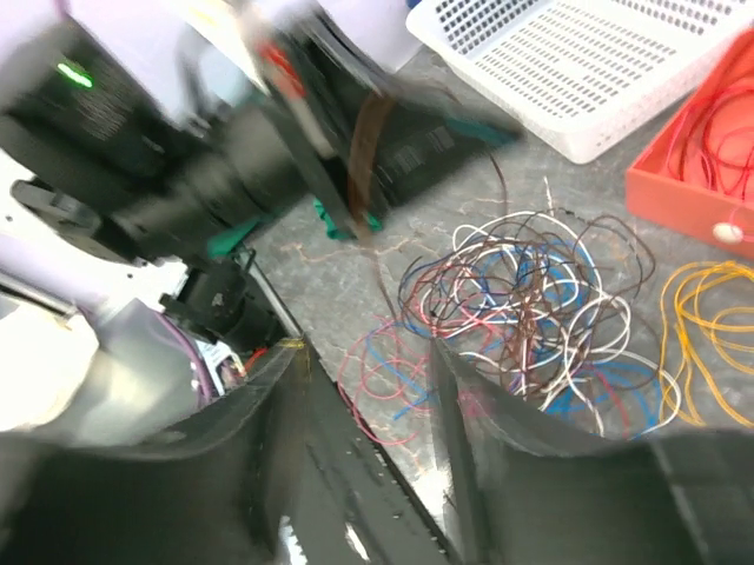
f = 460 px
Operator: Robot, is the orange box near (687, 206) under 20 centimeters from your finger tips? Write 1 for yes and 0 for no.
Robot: 0
